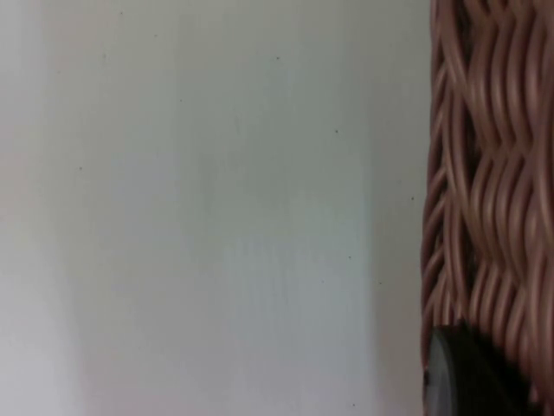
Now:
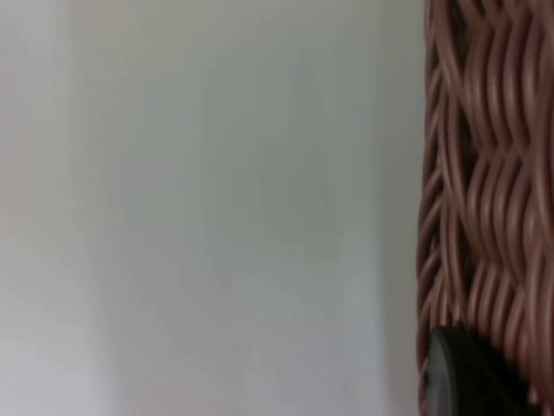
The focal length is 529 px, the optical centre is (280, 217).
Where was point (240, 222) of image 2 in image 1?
[187, 154]
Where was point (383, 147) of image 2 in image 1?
[342, 76]
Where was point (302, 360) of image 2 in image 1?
[255, 298]
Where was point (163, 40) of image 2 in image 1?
out of view
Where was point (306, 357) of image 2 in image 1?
[260, 296]
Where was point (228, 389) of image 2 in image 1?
[178, 329]
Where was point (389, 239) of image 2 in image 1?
[346, 175]
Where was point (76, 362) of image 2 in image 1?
[10, 302]
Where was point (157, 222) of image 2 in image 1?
[95, 152]
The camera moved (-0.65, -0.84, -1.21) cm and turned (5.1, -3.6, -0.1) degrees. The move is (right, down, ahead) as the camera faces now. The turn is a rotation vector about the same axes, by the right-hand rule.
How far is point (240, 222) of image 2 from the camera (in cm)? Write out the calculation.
In image 1: (187, 154)
Lens distortion: small
Corrected for the turn = (187, 154) rotated by (-5.1, 3.6, 0.1) degrees = (222, 202)
Shift in y = 202 - 222 = -20 px
Pixels from centre = 202 - 217 = -15 px
Depth = (focal length * move down - pixels from centre * move ahead) / shift = (529 * (-0.84) - (-15) * (-1.21)) / (-20) = (-444.36 - 18.15) / (-20) = -462.51 / (-20) = 23.1 cm
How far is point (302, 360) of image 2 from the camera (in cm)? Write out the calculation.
In image 1: (255, 298)
Lens distortion: small
Corrected for the turn = (255, 298) rotated by (-5.1, 3.6, 0.1) degrees = (288, 347)
Shift in x = 288 - 302 = -14 px
Pixels from centre = 288 - 280 = 8 px
Depth = (focal length * move right - pixels from centre * move ahead) / shift = (529 * (-0.65) - 8 * (-1.21)) / (-14) = (-343.85 - (-9.68)) / (-14) = -334.17 / (-14) = 23.9 cm
